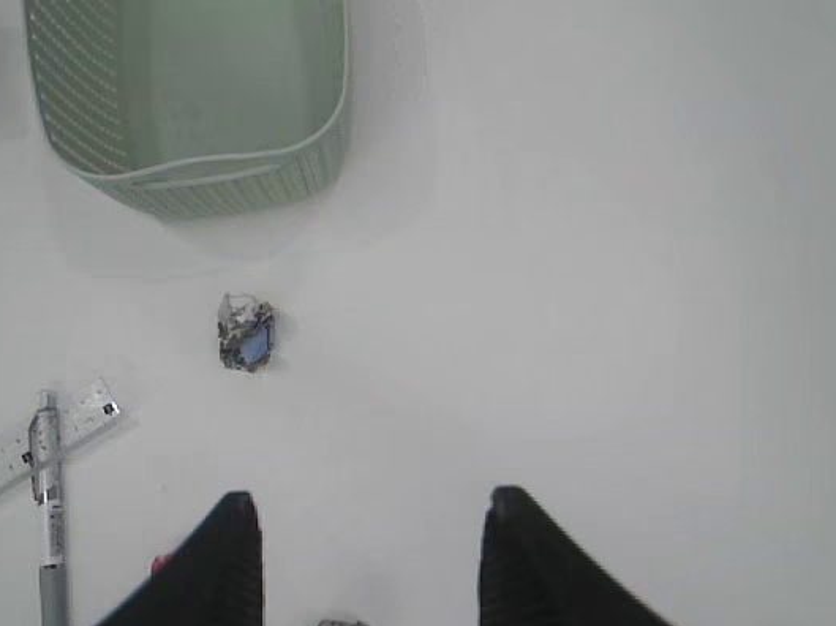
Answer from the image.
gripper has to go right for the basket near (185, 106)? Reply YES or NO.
NO
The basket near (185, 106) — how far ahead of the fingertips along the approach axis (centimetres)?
38.9
